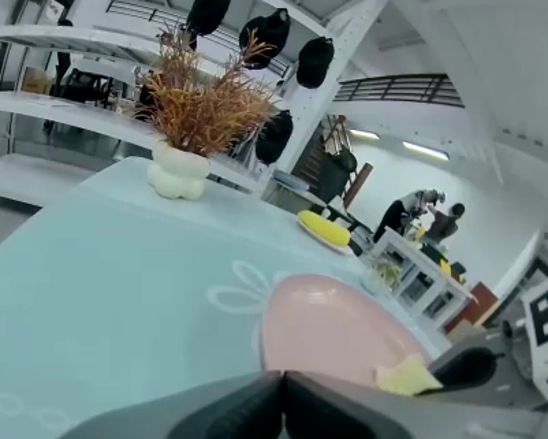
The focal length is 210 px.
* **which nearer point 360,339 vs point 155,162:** point 360,339
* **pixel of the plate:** 321,324
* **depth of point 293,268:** 12.5 in
